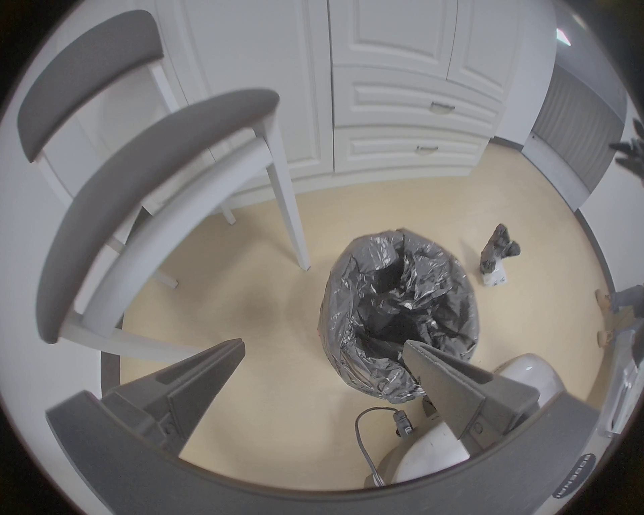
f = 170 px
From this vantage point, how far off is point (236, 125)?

132 mm

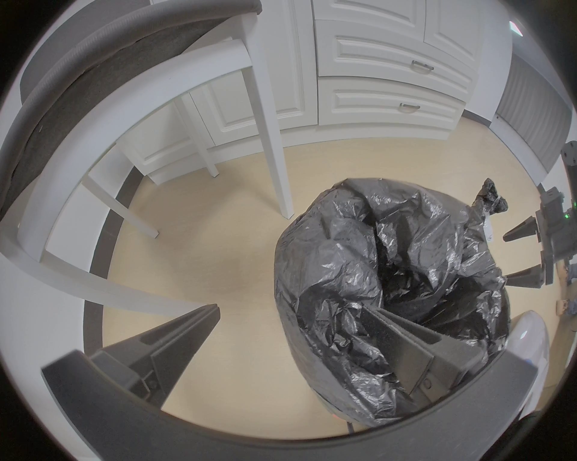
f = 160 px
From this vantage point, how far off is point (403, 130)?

538 mm

